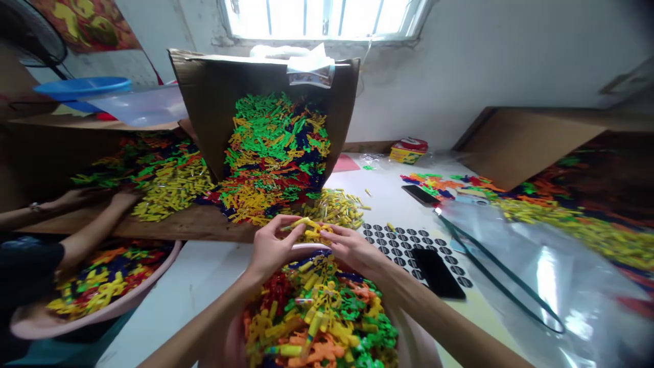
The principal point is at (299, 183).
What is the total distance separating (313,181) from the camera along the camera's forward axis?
733 mm

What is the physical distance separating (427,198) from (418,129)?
62.2cm

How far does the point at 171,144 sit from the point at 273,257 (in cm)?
97.2

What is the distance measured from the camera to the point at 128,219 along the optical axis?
1.925 ft

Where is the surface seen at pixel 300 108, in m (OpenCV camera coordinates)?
(0.005, -0.460, 0.748)

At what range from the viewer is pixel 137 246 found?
1.804 feet

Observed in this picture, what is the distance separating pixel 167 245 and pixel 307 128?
82.4 cm

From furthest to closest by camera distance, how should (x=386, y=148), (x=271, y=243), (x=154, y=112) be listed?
(x=386, y=148) > (x=154, y=112) > (x=271, y=243)

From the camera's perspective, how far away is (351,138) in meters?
1.10

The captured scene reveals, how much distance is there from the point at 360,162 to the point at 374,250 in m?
0.83

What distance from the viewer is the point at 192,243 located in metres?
0.52

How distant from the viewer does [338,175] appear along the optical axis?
0.91 m

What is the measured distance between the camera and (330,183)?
0.83 metres

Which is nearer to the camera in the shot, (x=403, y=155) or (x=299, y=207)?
(x=299, y=207)

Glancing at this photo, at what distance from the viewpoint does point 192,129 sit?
1.710 feet

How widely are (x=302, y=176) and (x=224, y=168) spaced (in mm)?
368

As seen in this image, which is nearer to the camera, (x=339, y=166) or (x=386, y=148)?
(x=339, y=166)

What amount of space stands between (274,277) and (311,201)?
37.8cm

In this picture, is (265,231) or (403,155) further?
(403,155)

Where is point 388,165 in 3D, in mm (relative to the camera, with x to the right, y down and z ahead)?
(546, -142, 987)

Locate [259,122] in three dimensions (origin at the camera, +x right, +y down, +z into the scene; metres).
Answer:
(-0.196, -0.386, 0.775)

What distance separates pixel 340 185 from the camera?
0.81 meters

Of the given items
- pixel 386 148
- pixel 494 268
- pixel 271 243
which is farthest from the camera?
pixel 386 148
